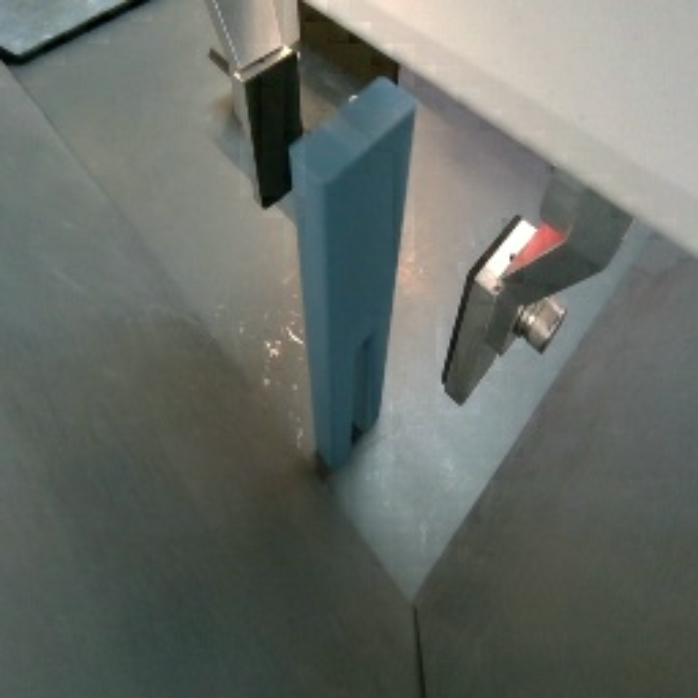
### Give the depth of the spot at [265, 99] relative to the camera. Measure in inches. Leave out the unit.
5.6

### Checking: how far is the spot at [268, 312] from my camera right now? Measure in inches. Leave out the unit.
11.1

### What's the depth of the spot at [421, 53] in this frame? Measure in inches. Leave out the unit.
3.2

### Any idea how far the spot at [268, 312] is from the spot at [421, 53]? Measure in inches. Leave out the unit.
8.4

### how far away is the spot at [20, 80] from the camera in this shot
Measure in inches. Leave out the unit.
15.7

